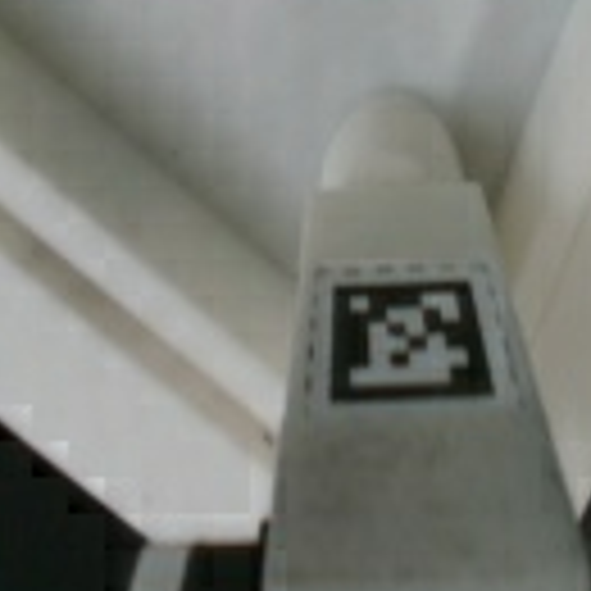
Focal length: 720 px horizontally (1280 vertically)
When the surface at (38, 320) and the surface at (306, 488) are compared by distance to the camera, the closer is the surface at (306, 488).
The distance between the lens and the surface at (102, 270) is 14 cm.
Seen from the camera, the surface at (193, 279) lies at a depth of 15 cm.
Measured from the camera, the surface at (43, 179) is 14 cm away.
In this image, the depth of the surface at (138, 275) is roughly 14 cm.
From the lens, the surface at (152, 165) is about 16 cm away.
